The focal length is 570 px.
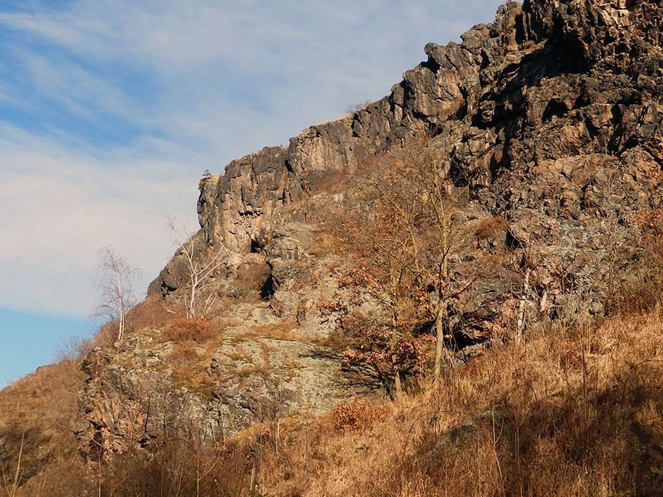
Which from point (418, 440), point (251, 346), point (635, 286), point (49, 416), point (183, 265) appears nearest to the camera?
point (418, 440)

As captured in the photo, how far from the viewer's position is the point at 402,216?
1863 cm

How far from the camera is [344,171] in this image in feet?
211

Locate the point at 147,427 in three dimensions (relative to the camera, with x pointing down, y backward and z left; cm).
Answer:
(492, -1554, 497)

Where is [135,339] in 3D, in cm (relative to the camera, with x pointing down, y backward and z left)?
(297, -1852, 622)

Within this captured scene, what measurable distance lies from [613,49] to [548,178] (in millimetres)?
5167

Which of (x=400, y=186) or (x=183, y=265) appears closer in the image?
(x=400, y=186)

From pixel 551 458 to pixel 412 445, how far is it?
3167 millimetres

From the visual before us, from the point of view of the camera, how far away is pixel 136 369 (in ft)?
55.0

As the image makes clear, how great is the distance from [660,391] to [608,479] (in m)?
2.28

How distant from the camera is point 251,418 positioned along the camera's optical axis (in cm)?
1542

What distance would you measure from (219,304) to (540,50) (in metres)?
20.4

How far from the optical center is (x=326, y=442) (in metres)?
12.5

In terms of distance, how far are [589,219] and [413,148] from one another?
10.4m

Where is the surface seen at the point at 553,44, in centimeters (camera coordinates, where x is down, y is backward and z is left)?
(-773, -2202, -855)

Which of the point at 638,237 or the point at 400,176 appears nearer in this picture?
the point at 638,237

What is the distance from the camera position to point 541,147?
19.3m

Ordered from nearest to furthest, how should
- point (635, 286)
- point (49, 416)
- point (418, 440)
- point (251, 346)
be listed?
1. point (418, 440)
2. point (635, 286)
3. point (251, 346)
4. point (49, 416)

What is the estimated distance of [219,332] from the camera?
19.0 metres

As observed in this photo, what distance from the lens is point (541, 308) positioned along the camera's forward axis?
14.4 m

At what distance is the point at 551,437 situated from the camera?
27.5 ft

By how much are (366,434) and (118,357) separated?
8868 millimetres

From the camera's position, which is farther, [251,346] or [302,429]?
[251,346]
